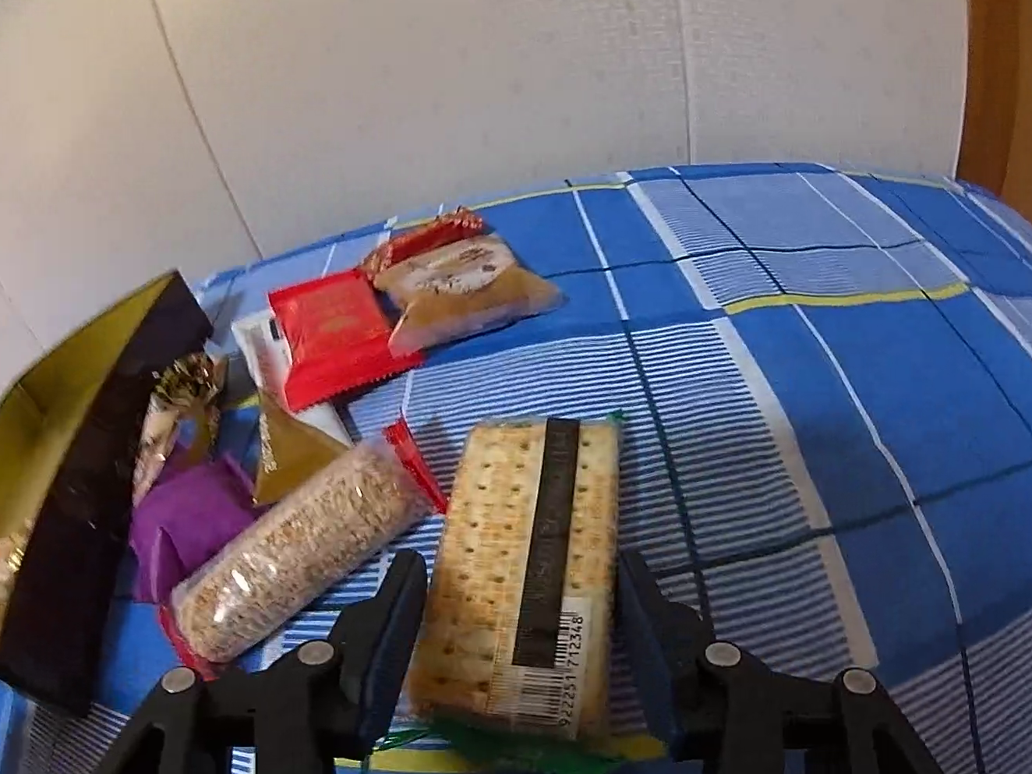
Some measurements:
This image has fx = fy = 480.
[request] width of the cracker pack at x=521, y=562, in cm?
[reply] 4.4
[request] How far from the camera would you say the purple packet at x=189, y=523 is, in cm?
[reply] 14.0
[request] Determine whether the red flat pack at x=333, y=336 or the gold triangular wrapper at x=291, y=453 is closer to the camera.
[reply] gold triangular wrapper
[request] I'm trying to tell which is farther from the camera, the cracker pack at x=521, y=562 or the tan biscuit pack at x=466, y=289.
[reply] tan biscuit pack
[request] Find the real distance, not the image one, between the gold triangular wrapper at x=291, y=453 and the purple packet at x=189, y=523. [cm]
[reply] 4.7
